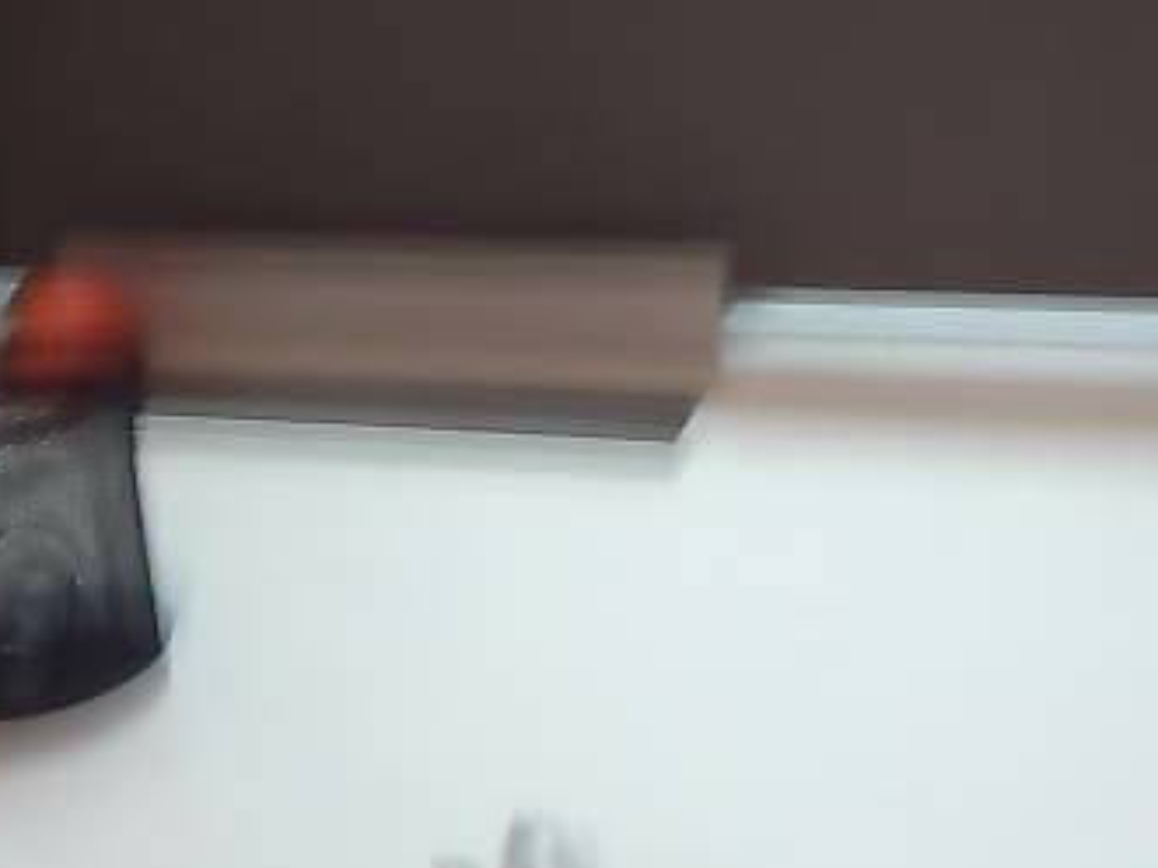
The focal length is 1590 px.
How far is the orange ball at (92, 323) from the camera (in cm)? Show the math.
Physical span ≈ 6.3 cm
Edge pixels: (8, 323), (141, 323)
Span in the image = 141 - 8 = 133 px
Depth = focal length × physical span / span in the image = 1590 × 6.3 / 133 = 75.3 cm
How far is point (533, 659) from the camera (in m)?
0.512
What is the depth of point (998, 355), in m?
0.743
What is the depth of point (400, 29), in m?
0.788
